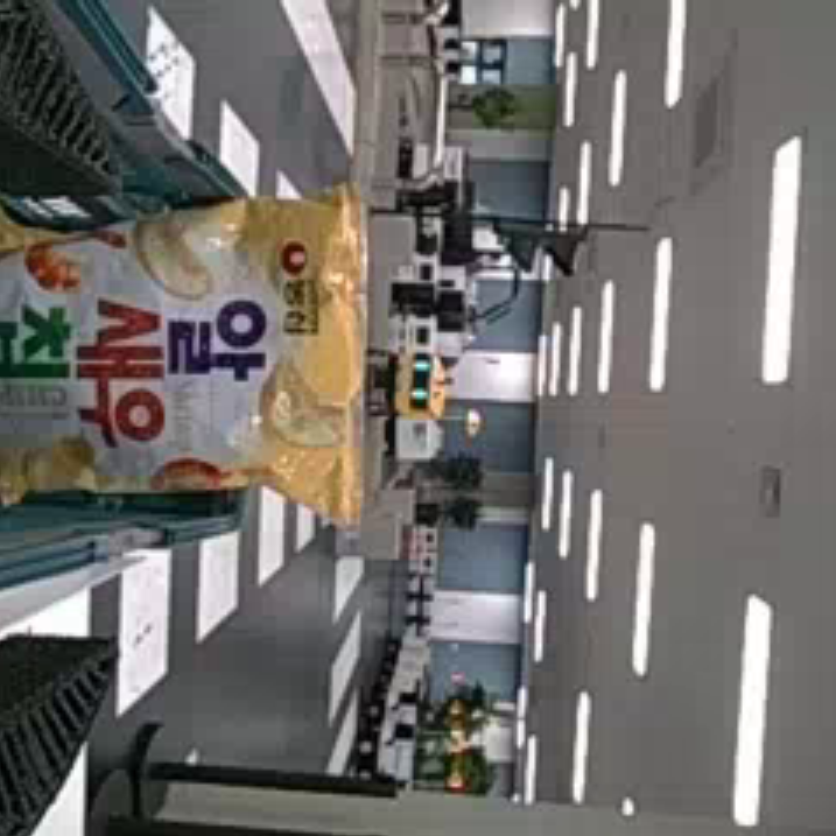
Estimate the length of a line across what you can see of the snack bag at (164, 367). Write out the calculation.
True size ≈ 15.0 cm
Edge pixels: (164, 215), (164, 487)
Apparent size = 487 - 215 = 272 px
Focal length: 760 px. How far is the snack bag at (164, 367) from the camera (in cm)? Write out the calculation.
Depth = focal length · true size / apparent size = 760 · 15.0 / 272 = 41.9 cm
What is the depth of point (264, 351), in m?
0.405
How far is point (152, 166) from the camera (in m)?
0.380
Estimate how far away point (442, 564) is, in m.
13.405
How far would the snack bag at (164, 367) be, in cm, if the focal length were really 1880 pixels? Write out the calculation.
Depth = focal length · true size / apparent size = 1880 · 15.0 / 272 = 103.7 cm
